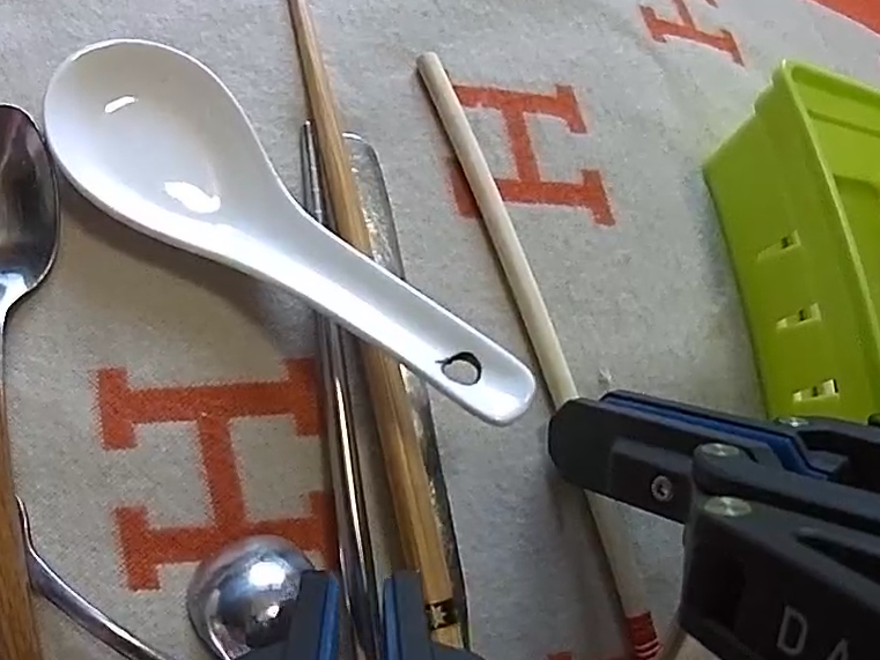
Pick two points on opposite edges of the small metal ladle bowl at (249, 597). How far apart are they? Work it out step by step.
True size ≈ 2.7 cm
Edges: (192, 623), (311, 564)
Size in pixels = sqrt((311 - 192)^2 + (623 - 564)^2) = 133 px
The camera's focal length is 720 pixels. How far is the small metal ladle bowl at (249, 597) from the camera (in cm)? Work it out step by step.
Depth = focal length * true size / size in pixels = 720 * 2.7 / 133 = 14.6 cm
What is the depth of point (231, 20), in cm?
16.1
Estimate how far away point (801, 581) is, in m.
0.067
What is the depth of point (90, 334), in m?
0.139
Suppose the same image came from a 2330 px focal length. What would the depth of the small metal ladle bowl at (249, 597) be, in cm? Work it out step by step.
Depth = focal length * true size / size in pixels = 2330 * 2.7 / 133 = 47.3 cm
